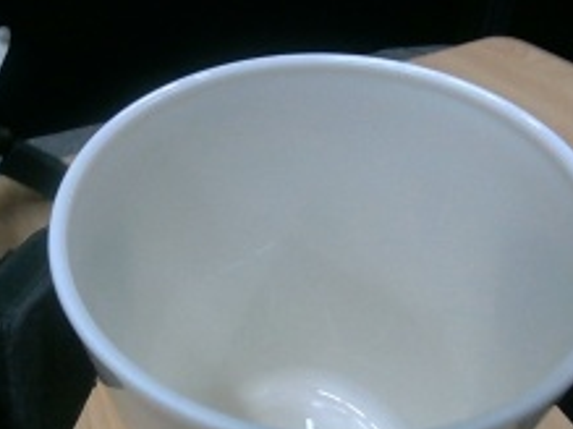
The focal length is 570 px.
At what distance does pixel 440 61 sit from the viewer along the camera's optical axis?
0.513m

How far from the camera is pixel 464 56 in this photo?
520mm

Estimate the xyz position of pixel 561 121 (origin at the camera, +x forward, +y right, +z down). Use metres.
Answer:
(0.435, 0.203, -0.069)

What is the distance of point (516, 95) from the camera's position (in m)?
0.467

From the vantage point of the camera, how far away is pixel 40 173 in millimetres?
334

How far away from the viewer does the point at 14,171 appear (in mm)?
327

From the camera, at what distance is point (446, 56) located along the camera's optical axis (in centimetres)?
51.9

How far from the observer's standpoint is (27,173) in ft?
1.085

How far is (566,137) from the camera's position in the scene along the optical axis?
41.8 cm

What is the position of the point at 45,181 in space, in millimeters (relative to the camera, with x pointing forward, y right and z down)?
(337, -146, -20)

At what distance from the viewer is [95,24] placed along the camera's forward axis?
2.303 feet
